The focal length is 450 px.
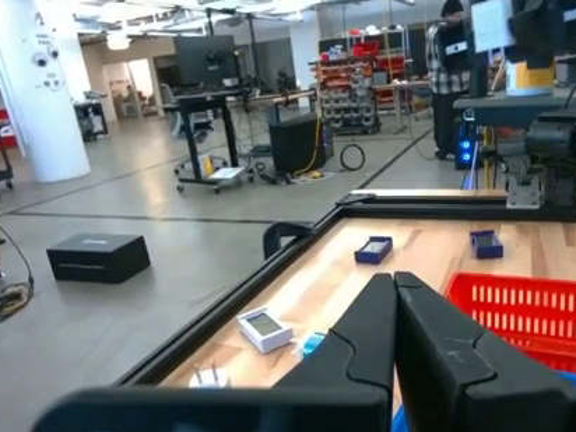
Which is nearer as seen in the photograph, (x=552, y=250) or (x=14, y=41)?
(x=552, y=250)

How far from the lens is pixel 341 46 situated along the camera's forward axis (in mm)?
5014

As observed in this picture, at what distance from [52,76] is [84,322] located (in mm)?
3881

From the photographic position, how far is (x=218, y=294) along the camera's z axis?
2.447 m

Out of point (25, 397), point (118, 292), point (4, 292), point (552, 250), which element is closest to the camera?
point (552, 250)

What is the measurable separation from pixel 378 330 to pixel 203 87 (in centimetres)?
398.5

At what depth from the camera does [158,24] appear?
5.444 m

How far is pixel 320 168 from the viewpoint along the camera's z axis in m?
4.674

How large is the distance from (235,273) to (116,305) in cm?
62.9

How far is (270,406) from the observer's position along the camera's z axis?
0.115 ft

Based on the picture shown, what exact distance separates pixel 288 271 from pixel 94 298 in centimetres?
231.3

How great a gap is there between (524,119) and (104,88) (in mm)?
5834

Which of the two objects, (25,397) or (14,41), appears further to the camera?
(14,41)

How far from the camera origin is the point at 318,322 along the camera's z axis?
0.486 metres

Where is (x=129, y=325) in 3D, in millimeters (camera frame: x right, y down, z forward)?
(-747, 522, 2296)

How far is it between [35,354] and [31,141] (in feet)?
12.758

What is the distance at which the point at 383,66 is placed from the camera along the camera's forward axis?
495.0 cm

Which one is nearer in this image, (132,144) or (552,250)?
(552,250)

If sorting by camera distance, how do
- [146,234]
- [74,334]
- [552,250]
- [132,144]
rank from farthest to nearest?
1. [132,144]
2. [146,234]
3. [74,334]
4. [552,250]

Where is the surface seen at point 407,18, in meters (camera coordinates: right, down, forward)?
(1.335, -2.202, 4.876)

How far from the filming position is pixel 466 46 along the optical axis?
515mm

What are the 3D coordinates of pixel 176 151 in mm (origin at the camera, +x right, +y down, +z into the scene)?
(-1378, -818, 5982)

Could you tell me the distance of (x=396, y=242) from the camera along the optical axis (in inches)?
25.90
